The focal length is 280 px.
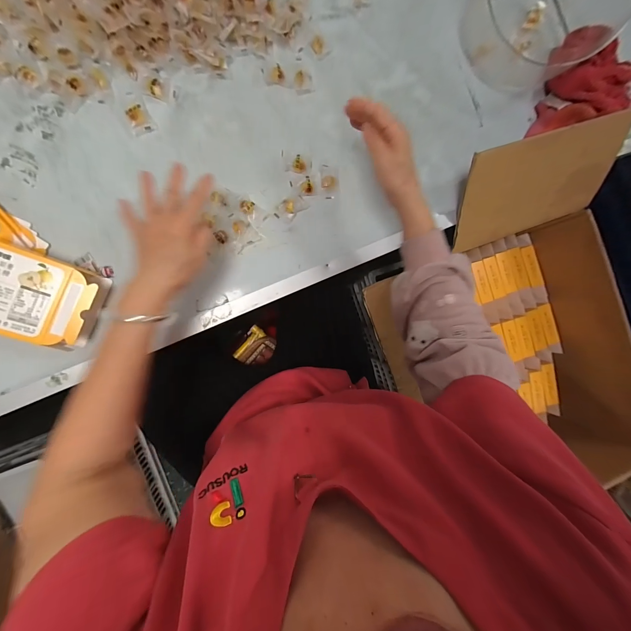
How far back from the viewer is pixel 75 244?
0.391 meters

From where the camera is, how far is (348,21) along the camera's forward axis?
45.0 centimetres

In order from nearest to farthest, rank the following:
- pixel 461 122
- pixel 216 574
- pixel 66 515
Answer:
pixel 216 574 < pixel 66 515 < pixel 461 122

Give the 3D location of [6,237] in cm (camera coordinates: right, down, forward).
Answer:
(-40.3, -10.2, 36.0)

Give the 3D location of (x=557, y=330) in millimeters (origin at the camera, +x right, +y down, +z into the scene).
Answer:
(627, 40, 718)

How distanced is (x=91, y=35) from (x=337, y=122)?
1.172ft

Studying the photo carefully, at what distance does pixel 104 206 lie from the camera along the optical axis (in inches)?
15.79

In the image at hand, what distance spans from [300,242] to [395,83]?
1.028 ft

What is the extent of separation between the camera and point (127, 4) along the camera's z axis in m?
0.362

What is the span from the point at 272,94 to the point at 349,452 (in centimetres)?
51.8

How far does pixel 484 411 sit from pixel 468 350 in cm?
7.3

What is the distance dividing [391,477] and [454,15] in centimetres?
68.9

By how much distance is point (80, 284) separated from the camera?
1.160 ft

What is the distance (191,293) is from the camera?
1.351 ft

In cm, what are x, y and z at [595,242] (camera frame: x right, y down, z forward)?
(58.7, -15.4, 58.1)

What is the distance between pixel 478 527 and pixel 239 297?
36.6cm

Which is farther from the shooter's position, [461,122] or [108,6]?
[461,122]

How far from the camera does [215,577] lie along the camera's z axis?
0.182 meters

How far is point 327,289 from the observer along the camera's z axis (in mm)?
552

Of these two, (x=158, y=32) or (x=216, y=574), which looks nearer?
(x=216, y=574)

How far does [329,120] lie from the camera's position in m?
0.447

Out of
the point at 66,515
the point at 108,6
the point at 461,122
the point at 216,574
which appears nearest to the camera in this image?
the point at 216,574

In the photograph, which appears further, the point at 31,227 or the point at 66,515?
the point at 31,227
